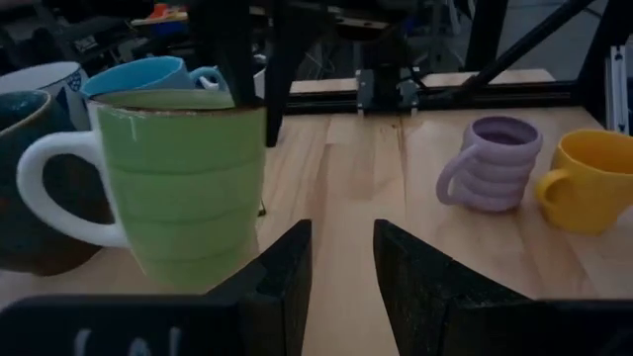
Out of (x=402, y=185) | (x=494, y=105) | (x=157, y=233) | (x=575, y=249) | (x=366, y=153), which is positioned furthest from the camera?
(x=494, y=105)

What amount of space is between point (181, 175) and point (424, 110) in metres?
0.596

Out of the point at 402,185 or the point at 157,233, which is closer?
the point at 157,233

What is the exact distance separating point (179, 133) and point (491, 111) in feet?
2.093

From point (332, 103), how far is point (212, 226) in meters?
0.568

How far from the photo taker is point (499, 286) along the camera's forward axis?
0.207 feet

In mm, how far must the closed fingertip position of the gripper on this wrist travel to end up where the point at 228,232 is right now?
86

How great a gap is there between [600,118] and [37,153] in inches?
29.41

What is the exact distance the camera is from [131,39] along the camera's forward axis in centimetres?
347.4

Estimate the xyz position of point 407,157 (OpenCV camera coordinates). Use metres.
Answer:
(0.149, -0.039, 0.536)

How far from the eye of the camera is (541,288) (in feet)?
1.093

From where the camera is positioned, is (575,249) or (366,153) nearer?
(575,249)

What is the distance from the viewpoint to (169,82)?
261 mm

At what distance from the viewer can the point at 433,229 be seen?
411 mm

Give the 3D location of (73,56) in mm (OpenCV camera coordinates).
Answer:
(-2298, -1166, 2971)

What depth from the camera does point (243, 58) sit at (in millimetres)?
166

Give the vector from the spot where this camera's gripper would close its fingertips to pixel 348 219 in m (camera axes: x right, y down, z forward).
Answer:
(0.031, 0.033, 0.335)

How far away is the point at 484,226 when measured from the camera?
40.4 centimetres

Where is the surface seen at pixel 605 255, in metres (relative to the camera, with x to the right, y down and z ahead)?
(0.320, 0.083, 0.354)

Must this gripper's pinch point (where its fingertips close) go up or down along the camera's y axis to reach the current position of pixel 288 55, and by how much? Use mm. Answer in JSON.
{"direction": "up", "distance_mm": 88}

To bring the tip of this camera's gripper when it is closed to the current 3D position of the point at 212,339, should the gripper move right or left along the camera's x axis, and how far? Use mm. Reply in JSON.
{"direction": "left", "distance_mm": 22}

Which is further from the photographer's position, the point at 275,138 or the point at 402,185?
the point at 402,185

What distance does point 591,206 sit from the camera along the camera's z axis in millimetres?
348

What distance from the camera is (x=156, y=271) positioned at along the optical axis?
0.548ft

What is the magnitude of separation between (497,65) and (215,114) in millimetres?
596

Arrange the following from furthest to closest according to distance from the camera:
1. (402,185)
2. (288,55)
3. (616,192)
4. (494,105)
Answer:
(494,105)
(402,185)
(616,192)
(288,55)

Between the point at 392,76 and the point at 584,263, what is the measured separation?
0.439 m
